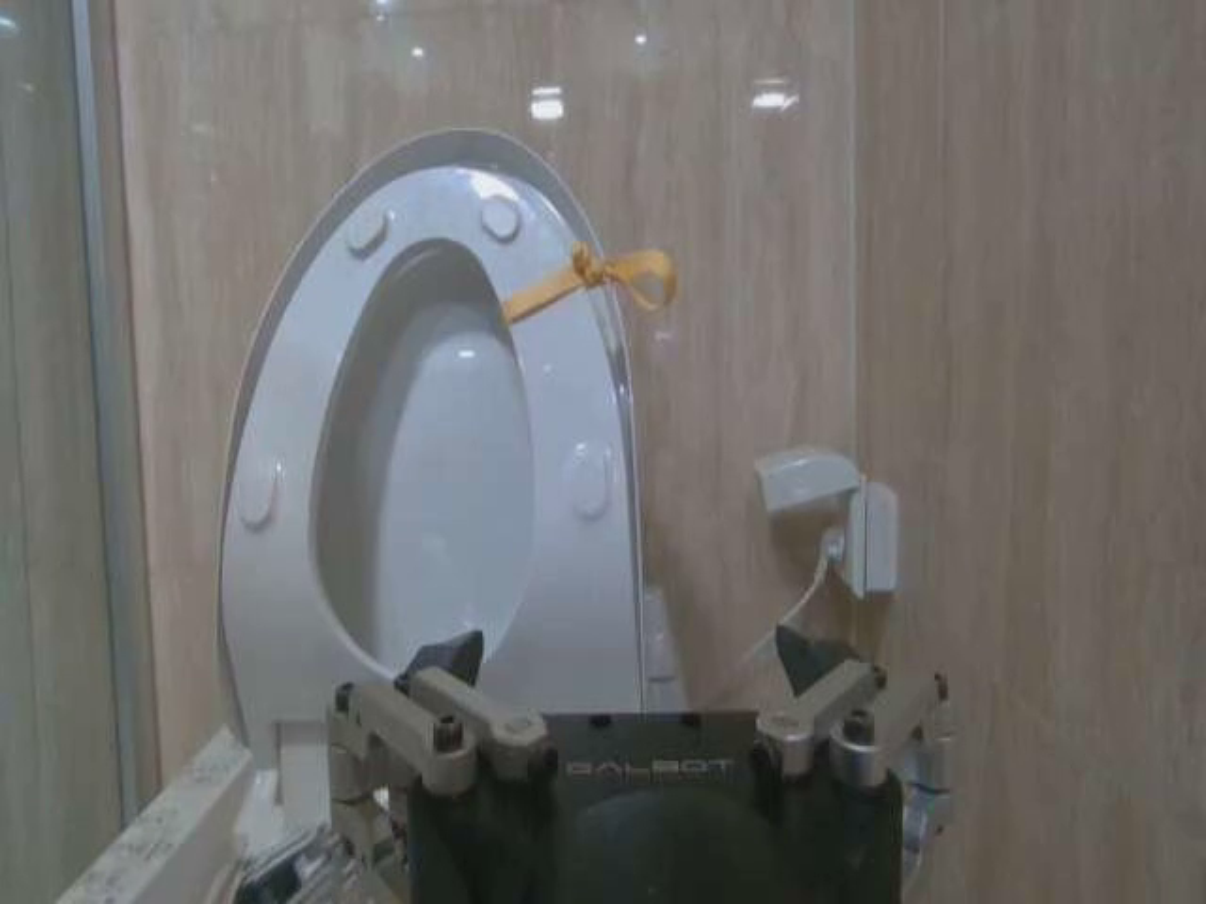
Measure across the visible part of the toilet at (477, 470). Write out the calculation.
True size ≈ 37.2 cm
Opposite edges: (226, 482), (634, 464)
Apparent size = √((634 - 226)² + (482 - 464)²) = 408 px
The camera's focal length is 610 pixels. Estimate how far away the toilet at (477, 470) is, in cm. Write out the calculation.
Distance from the camera = focal length · true size / apparent size = 610 · 37.2 / 408 = 55.6 cm
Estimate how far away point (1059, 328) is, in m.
0.40
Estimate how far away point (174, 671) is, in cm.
85.6
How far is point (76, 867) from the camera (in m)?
0.82
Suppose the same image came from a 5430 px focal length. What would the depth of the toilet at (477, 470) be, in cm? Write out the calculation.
Distance from the camera = focal length · true size / apparent size = 5430 · 37.2 / 408 = 495.1 cm
